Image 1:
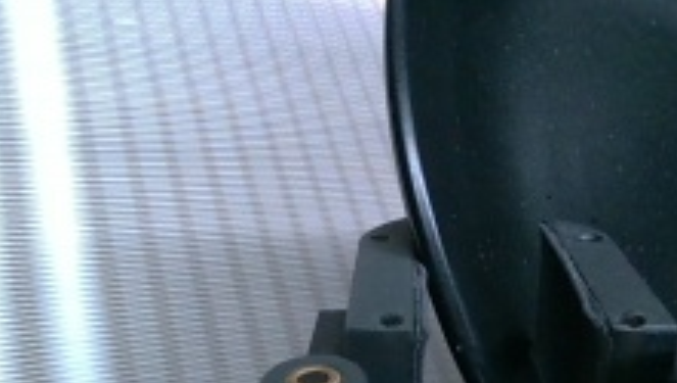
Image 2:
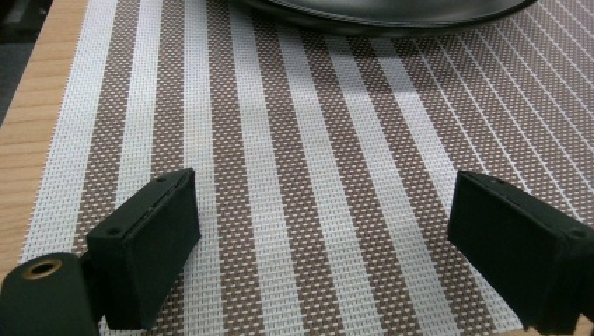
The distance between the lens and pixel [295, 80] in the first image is 281 millimeters.
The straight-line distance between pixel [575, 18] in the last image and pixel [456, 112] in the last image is 114 millimeters.
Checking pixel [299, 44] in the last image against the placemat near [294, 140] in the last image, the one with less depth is the placemat near [294, 140] in the last image.
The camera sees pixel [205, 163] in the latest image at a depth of 113 millimeters.
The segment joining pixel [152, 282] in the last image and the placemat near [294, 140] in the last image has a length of 72 millimeters.
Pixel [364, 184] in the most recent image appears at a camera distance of 112 millimeters.
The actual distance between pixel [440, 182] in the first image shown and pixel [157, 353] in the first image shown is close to 123 millimeters.
